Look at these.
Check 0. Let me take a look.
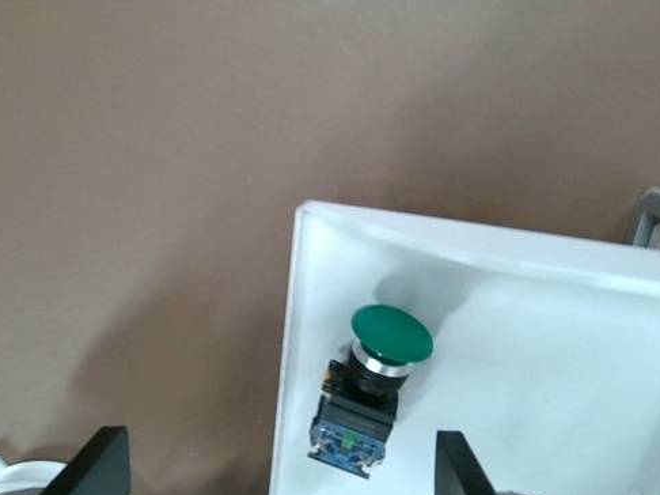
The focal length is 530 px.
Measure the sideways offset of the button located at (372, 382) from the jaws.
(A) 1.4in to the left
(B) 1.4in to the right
B
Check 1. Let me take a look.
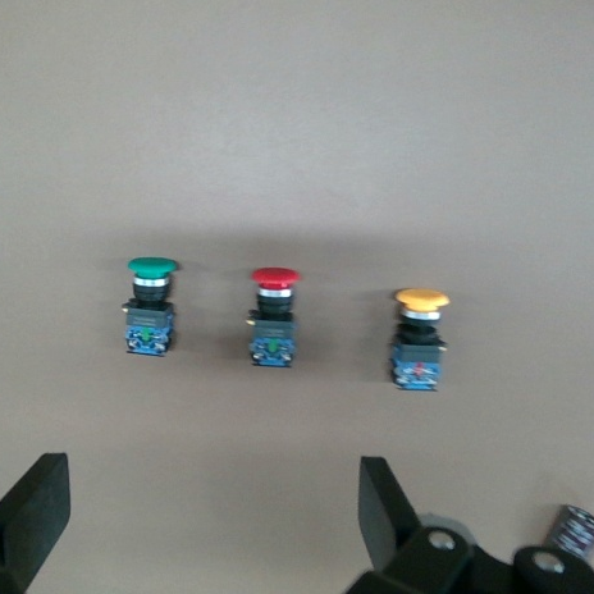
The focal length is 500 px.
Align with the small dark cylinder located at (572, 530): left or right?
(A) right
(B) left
A
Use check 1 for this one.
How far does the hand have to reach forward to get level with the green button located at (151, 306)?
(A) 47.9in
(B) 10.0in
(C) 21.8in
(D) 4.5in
B
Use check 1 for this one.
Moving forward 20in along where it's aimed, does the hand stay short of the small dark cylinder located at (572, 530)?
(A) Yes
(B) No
B
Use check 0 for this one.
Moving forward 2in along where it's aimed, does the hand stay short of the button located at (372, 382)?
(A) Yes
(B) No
A
